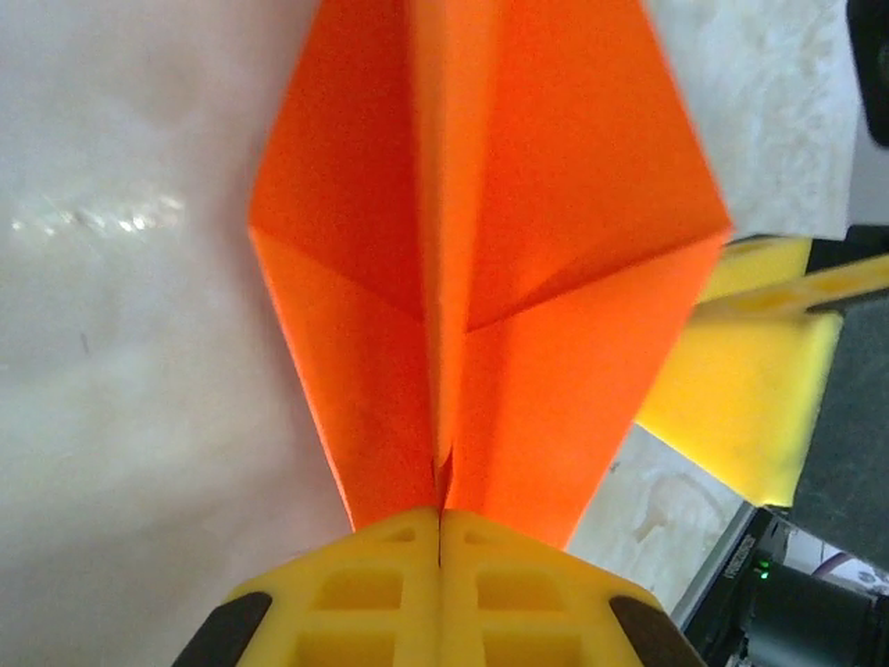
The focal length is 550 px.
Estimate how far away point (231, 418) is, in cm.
9.1
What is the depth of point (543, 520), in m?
0.101
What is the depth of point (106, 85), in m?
0.071
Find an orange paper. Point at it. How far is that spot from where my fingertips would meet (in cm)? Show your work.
Where the fingertips would meet: at (440, 537), depth ~ 9.4 cm
Orange paper: at (489, 221), depth ~ 8.8 cm
Ahead = object depth - fingertip depth = 8.8 - 9.4 = -0.6 cm
Right of the fingertips ~ 0.8 cm
Down from the fingertips ~ -5.3 cm
Total distance = sqrt(ahead**2 + right**2 + down**2) = sqrt((-0.6)**2 + 0.8**2 + (-5.3)**2) = 5.4 cm
